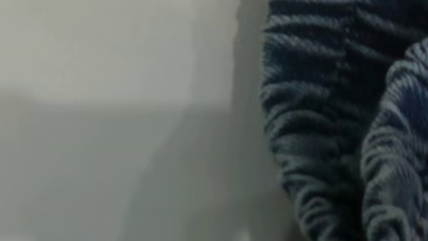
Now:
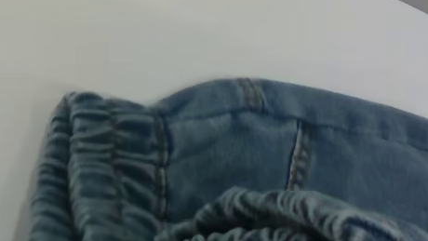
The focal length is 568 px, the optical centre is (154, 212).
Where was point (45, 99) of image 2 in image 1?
out of view
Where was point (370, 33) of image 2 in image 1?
out of view
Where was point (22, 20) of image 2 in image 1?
out of view
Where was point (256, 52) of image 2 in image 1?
out of view
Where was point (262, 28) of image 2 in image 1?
out of view
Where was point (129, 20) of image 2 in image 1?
out of view
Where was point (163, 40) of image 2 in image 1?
out of view
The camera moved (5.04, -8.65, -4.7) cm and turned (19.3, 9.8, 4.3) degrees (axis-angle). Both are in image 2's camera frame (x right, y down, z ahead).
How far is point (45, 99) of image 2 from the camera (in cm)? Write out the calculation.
Same point in image 1: out of view, so can't triangulate
Depth by eye ≈ 28.3 cm
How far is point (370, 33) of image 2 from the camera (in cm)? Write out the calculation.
Same point in image 1: out of view, so can't triangulate
Depth by eye ≈ 40.4 cm
